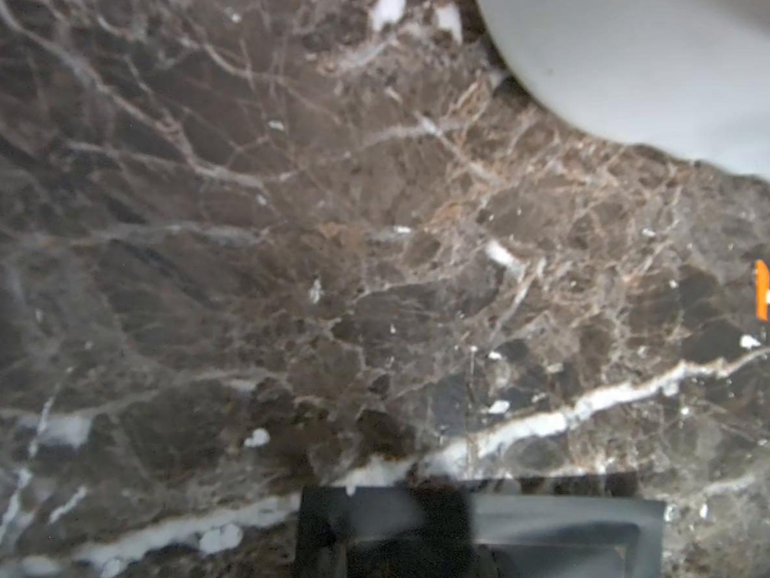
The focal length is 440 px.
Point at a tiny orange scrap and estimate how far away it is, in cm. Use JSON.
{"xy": [762, 287], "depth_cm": 11.8}
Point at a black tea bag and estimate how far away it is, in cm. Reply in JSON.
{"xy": [593, 551], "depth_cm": 10.8}
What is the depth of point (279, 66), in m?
0.085
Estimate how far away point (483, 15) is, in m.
0.092
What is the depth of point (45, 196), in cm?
7.6
